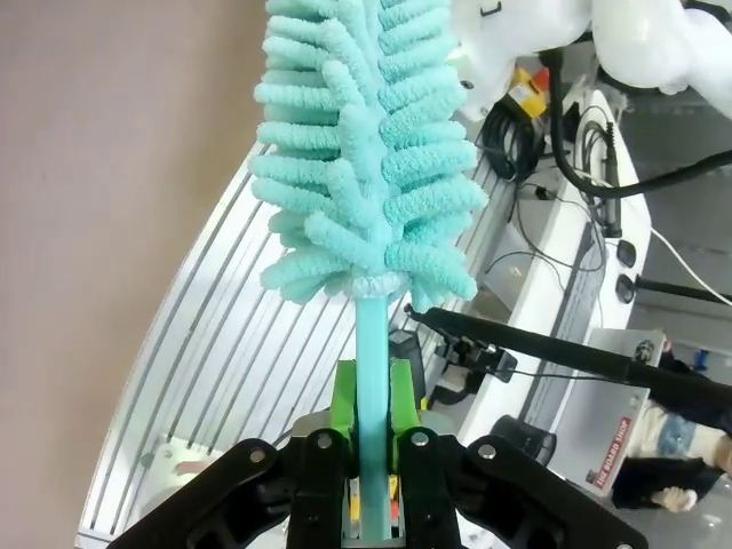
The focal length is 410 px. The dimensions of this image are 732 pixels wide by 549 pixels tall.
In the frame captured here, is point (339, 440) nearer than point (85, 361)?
Yes

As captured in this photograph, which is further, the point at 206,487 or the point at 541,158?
the point at 541,158

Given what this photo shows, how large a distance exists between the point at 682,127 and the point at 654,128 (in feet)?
0.70

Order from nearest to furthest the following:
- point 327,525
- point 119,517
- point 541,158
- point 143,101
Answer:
point 327,525 → point 143,101 → point 119,517 → point 541,158

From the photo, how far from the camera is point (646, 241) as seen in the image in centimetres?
103.5

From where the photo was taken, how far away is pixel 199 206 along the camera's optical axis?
1.010 ft

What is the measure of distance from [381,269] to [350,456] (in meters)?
0.05

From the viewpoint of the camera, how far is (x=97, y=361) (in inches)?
10.77

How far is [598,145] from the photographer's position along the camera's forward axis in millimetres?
763

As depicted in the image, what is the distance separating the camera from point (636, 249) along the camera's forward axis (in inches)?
38.48

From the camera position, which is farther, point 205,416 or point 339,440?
point 205,416

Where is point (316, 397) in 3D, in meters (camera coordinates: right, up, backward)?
(-0.071, -0.165, -0.570)

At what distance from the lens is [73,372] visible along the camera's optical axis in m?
0.26

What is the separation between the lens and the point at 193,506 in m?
0.08

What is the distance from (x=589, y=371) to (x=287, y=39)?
0.35m

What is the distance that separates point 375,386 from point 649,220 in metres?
1.28

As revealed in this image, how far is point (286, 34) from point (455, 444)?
0.417 ft

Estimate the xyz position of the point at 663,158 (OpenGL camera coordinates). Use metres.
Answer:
(1.961, 0.806, -2.159)

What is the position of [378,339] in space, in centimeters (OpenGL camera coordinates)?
(0.3, -1.7, -11.9)

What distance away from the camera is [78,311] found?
10.26 inches

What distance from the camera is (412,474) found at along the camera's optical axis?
9.1 centimetres

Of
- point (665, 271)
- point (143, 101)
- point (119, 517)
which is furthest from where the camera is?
point (665, 271)

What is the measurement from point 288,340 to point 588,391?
2.098 feet
